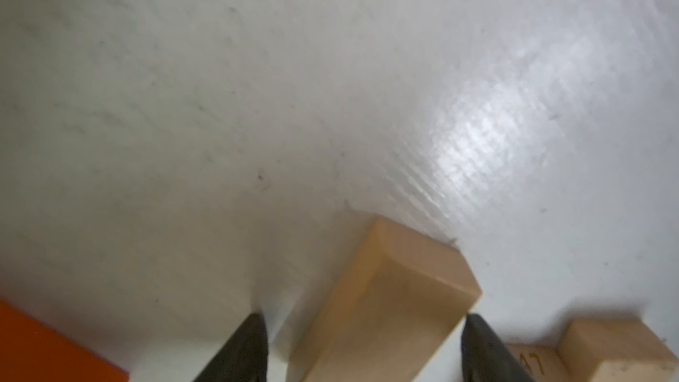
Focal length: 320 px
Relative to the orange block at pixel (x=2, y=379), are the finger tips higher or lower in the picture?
higher
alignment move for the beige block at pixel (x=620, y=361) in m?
0.076 metres to the right, 0.007 metres down
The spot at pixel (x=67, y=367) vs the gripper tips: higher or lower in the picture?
lower
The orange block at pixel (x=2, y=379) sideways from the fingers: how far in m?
0.087 metres to the left
